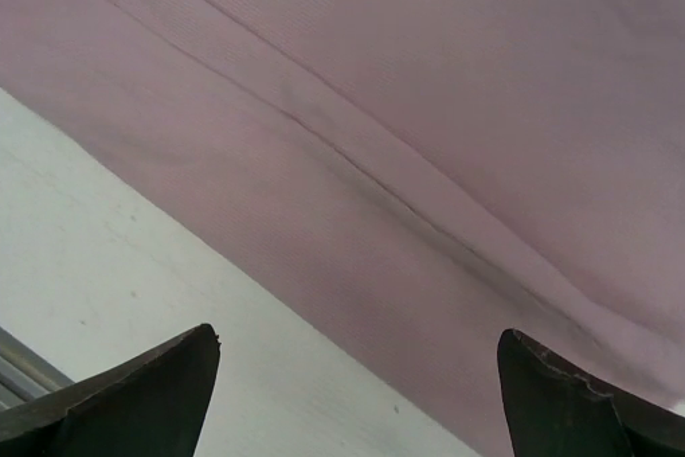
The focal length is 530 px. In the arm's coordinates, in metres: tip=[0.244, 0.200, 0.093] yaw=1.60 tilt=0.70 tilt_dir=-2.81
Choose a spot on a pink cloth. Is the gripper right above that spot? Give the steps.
Pink cloth: at (447, 148)
Where the gripper would land: (408, 280)
Error right in the picture ≈ 0.016 m
Error up in the picture ≈ 0.056 m
Picture right, in the arm's axes = (cos(yaw), sin(yaw)) = (cos(1.60), sin(1.60)) = (-0.029, 1.000)
Picture up, in the arm's axes = (-sin(yaw), cos(yaw)) = (-1.000, -0.029)
Move = error right · picture right + error up · picture up = 0.016 · (-0.029, 1.000) + 0.056 · (-1.000, -0.029) = (-0.056, 0.014) m
New position = tip + move = (0.244, 0.200) + (-0.056, 0.014) = (0.188, 0.214) m
Distance to move = √((-0.056)² + 0.014²) = 0.058 m
Lined up (within 0.02 m)? 0.058 ≥ 0.02, so no
